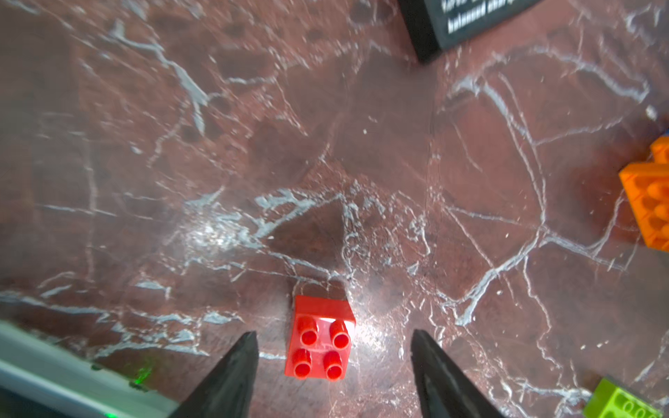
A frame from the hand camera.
What lateral offset do the fingertips have to make up to be aligned with the red brick at (320, 340)? Report lengths in millimeters. left: 6 mm
How far is the red brick at (320, 340) in front of your fingers, counting only the direction they point? Report lengths in millimeters. approximately 13 mm
